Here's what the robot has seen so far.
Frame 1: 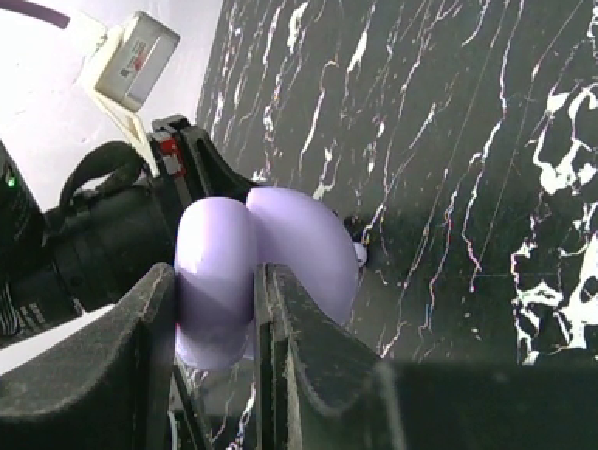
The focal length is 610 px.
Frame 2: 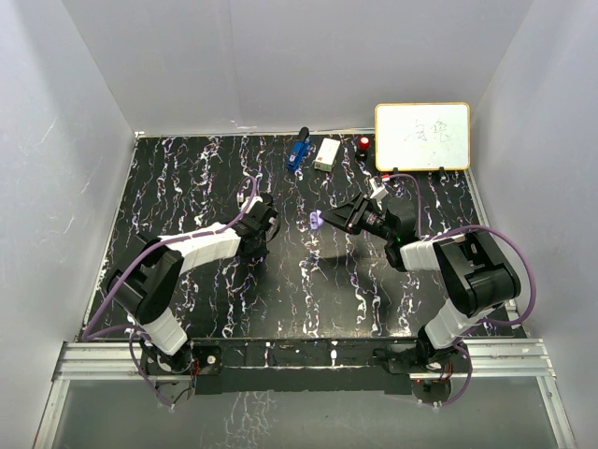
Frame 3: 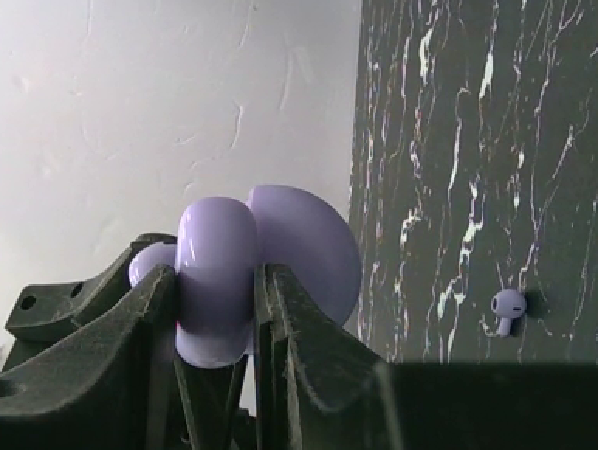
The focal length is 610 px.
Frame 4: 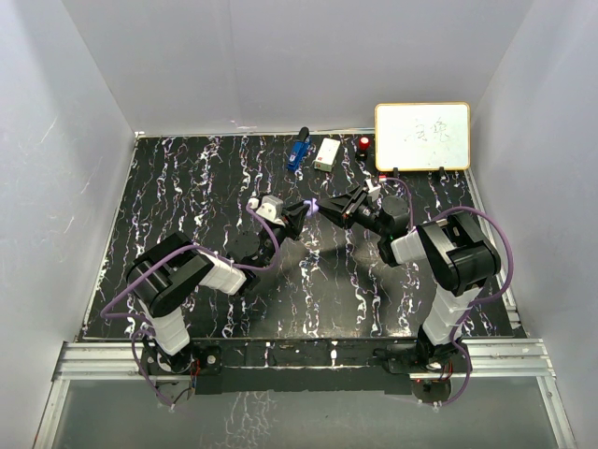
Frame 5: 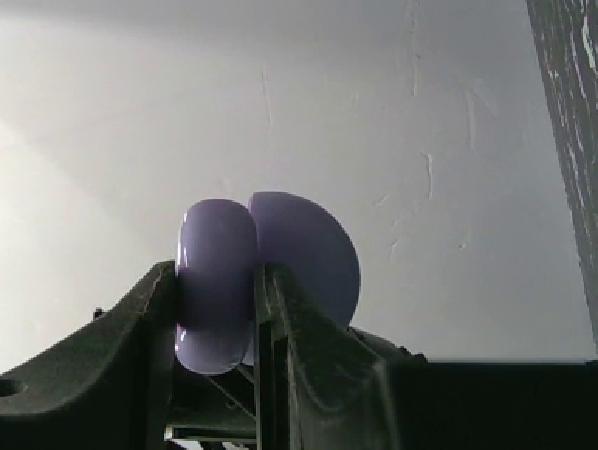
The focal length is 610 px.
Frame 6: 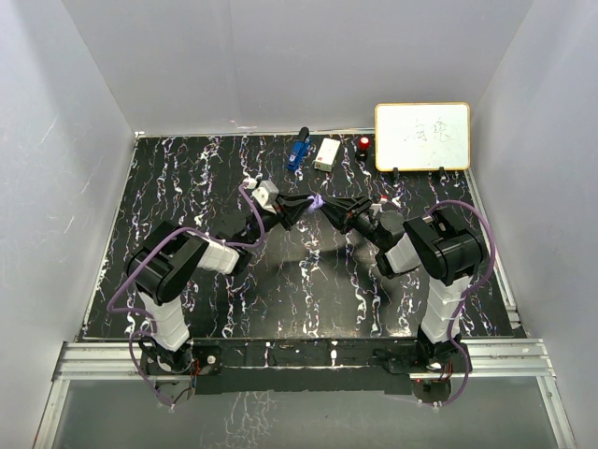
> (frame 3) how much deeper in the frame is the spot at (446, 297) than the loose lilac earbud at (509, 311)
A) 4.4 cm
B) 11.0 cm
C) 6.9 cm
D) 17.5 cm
B
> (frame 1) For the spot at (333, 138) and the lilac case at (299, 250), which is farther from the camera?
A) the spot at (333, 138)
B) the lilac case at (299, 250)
A
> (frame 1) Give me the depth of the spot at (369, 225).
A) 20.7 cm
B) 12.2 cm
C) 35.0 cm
C
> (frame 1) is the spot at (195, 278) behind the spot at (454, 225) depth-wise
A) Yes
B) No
B
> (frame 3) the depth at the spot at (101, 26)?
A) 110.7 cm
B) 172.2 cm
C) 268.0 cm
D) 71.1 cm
D
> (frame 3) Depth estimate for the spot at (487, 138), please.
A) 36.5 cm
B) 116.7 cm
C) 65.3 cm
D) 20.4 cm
A
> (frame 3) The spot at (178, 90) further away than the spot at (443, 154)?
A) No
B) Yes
B
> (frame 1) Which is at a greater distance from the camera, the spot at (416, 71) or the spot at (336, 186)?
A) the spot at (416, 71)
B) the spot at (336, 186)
B
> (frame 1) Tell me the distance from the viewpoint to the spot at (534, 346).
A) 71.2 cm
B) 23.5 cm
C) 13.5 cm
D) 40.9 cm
B
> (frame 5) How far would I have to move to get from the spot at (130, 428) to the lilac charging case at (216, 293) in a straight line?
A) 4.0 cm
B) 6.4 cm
B
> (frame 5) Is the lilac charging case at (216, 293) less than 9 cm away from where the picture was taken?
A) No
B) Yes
A
